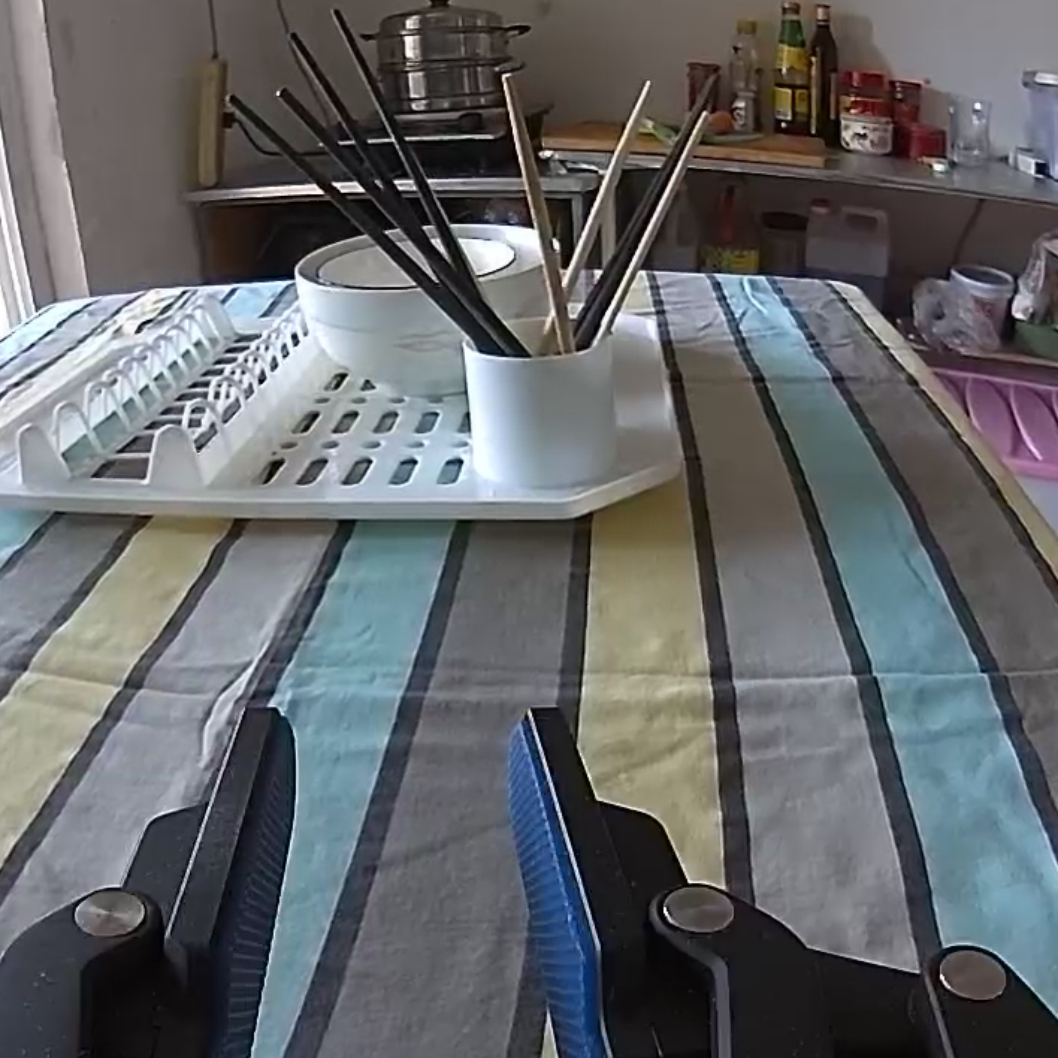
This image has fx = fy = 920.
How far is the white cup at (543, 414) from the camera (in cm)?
40.6
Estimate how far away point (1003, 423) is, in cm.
127.5
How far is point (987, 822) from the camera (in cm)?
21.9
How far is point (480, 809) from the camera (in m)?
0.257
